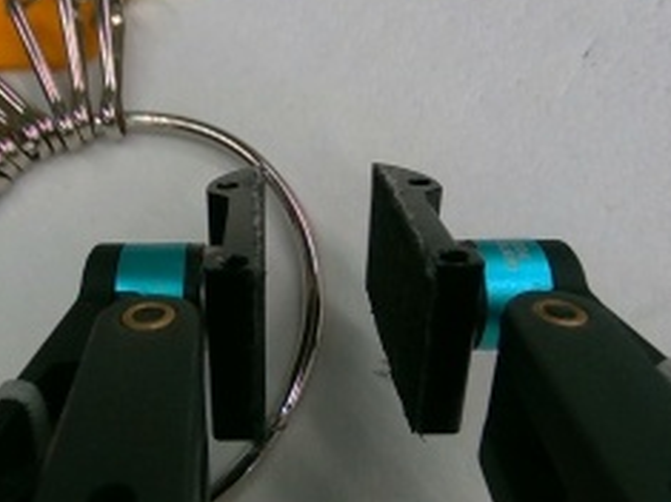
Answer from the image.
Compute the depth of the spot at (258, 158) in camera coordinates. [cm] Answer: 12.7 centimetres
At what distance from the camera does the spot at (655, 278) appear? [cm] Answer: 12.0 centimetres
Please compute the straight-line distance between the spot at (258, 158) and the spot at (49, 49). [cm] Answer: 5.6 centimetres
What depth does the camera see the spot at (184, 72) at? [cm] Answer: 14.0 centimetres
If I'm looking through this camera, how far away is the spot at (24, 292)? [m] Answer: 0.116 metres
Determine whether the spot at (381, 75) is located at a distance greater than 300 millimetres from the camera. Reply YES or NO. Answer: NO
